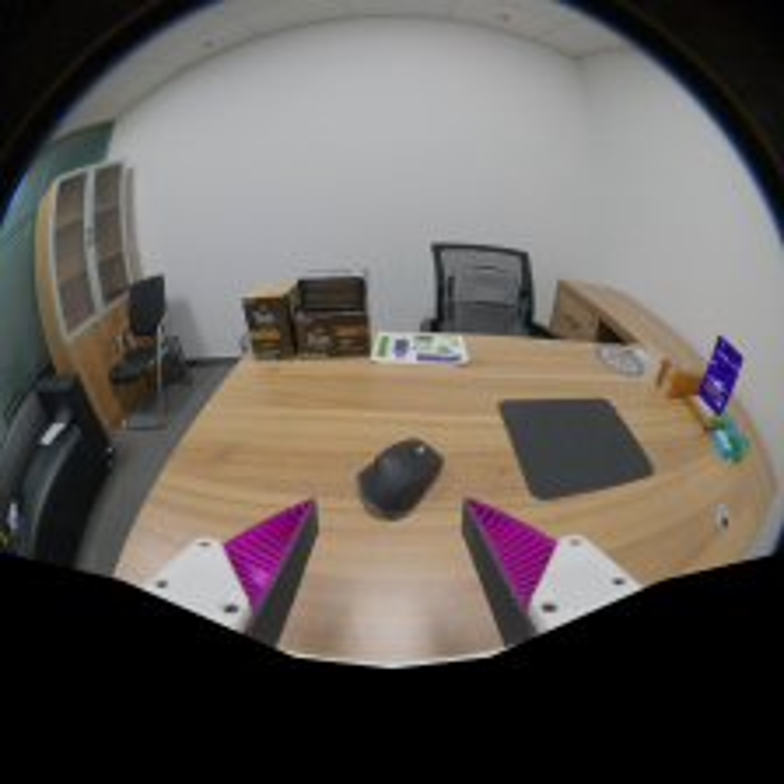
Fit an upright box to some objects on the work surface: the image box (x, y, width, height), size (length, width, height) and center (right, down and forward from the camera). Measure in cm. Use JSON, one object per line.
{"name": "black computer mouse", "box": [357, 438, 87, 80], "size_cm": [10.4, 6.5, 4.7], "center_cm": [1.4, 10.2, 34.7]}

